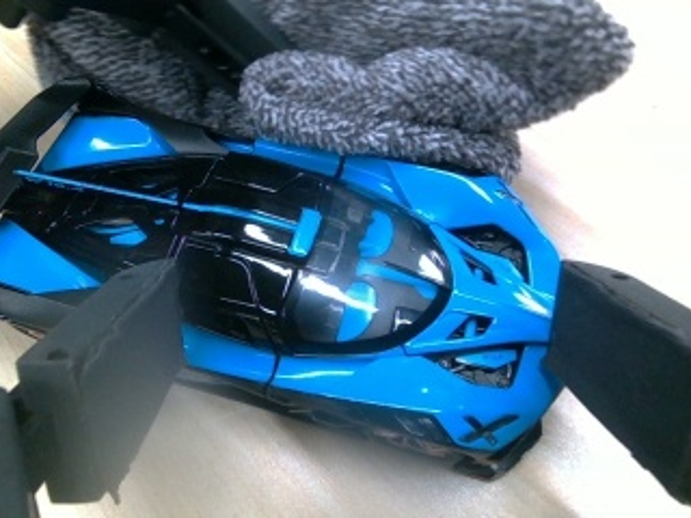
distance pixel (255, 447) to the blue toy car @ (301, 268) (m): 0.046
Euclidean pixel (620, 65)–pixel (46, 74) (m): 0.147
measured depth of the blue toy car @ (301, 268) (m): 0.094
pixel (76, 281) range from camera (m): 0.092
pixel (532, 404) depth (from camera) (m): 0.090
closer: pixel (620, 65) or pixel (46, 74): pixel (620, 65)
